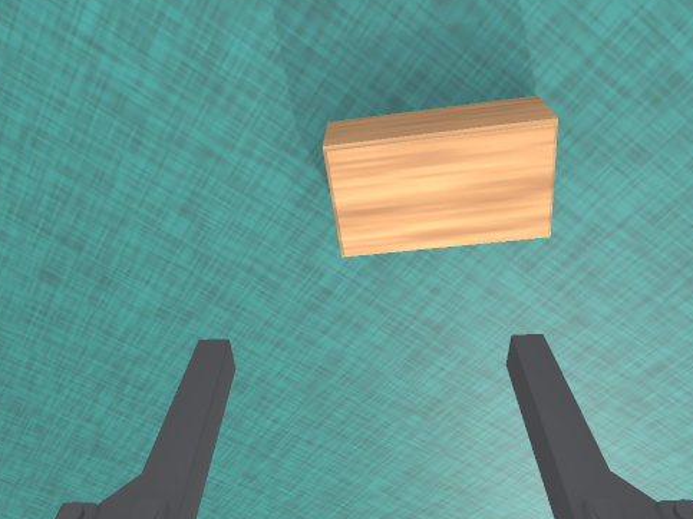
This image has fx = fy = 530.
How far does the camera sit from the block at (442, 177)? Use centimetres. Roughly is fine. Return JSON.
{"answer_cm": 18}
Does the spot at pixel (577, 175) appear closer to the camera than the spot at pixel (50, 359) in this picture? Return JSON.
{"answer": true}
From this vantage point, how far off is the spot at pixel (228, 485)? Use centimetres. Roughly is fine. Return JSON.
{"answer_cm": 33}
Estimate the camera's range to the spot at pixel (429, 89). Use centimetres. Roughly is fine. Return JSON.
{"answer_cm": 20}
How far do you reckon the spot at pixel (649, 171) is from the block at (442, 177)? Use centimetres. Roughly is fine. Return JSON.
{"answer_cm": 9}
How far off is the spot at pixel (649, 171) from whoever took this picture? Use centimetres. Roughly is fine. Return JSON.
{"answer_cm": 21}
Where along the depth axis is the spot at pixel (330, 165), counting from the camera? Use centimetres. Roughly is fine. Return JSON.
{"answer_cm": 18}
